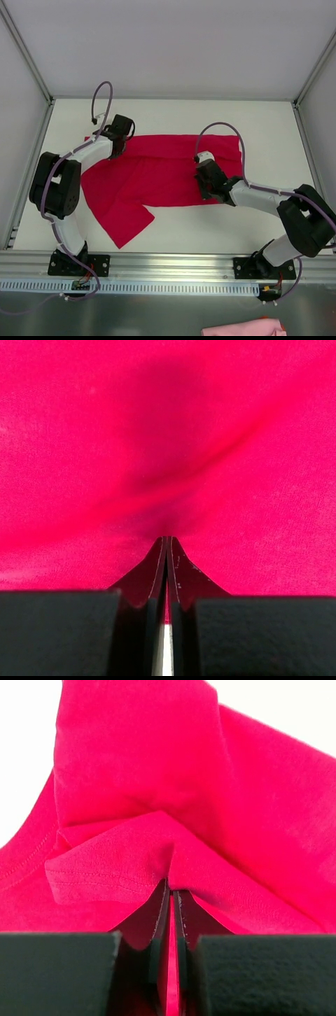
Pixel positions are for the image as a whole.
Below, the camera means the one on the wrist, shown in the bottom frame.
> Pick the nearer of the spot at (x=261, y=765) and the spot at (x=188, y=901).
Pretty sure it's the spot at (x=188, y=901).
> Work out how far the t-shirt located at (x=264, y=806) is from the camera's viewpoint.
That's 177 mm.
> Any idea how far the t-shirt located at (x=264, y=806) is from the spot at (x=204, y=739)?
Around 57 mm.
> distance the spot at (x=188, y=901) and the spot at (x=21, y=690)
Somewhere around 181 mm.
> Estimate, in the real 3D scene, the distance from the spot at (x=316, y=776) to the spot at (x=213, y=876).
The distance is about 94 mm.
